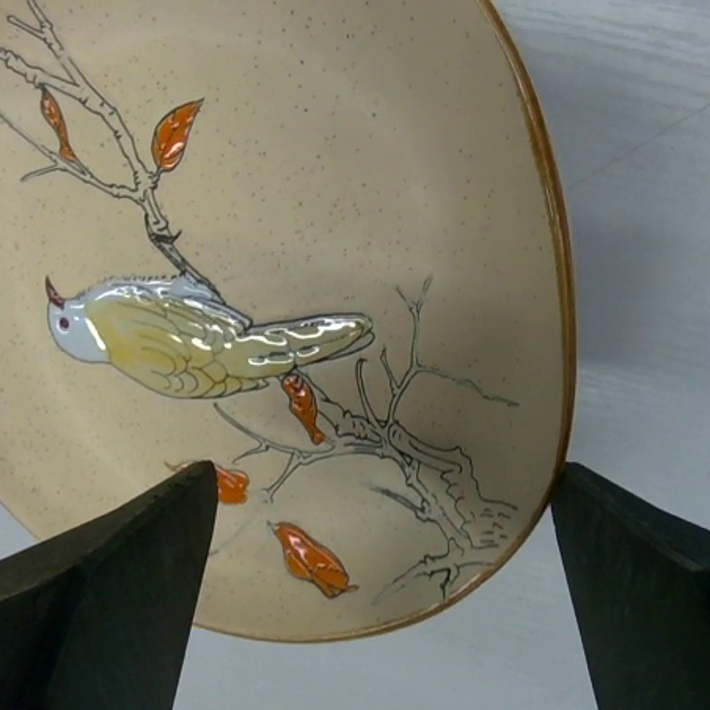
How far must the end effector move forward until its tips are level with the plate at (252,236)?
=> Roughly 4.9 centimetres ahead of the tips.
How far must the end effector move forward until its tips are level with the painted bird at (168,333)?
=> Roughly 4.5 centimetres ahead of the tips.
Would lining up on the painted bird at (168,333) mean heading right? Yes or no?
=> no
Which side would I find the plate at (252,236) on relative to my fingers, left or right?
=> Easy: left.
